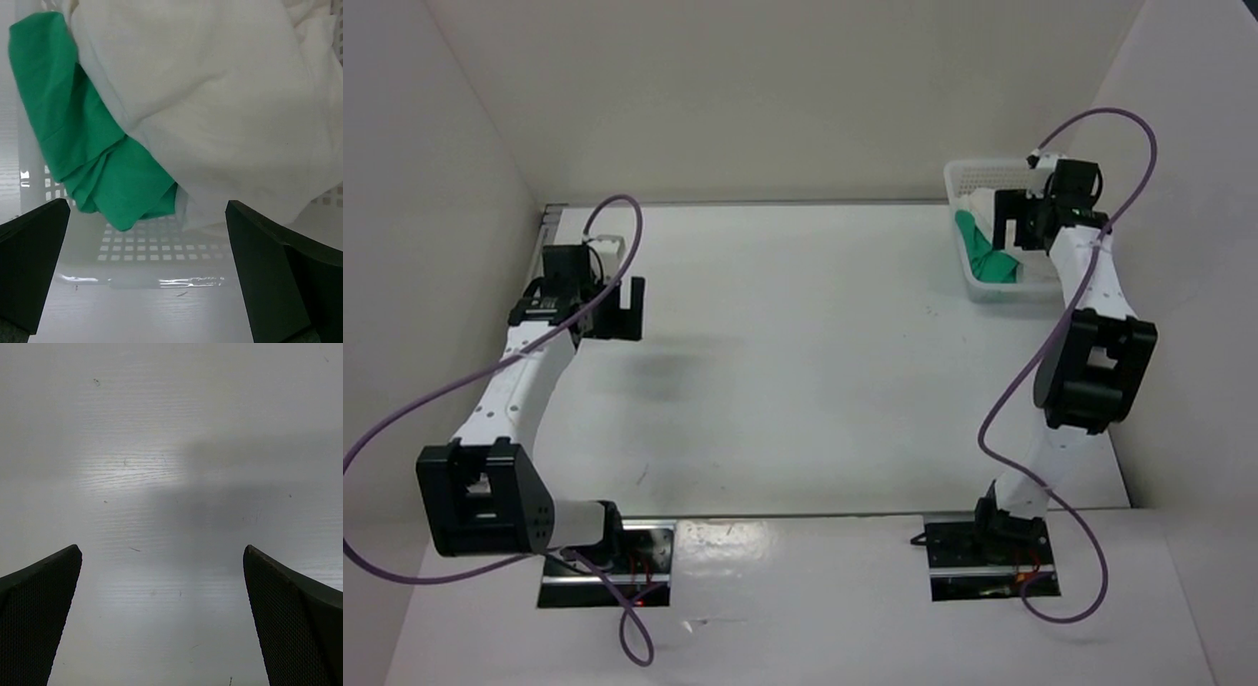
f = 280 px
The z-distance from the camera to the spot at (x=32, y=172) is 20 cm.
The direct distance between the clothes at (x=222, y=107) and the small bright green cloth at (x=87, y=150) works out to 10 cm.
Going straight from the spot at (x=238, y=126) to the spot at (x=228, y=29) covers 6 cm.
